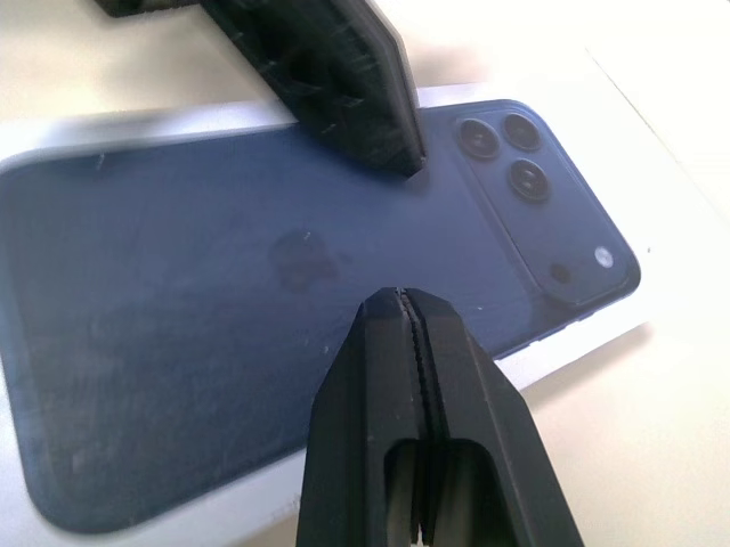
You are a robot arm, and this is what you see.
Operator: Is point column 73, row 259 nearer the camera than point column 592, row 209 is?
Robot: yes
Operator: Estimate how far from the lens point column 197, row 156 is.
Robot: around 10.6 cm
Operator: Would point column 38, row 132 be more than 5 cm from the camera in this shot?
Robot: yes
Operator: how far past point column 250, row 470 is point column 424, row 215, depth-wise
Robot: around 3.8 cm
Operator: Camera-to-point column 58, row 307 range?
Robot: around 8.4 cm
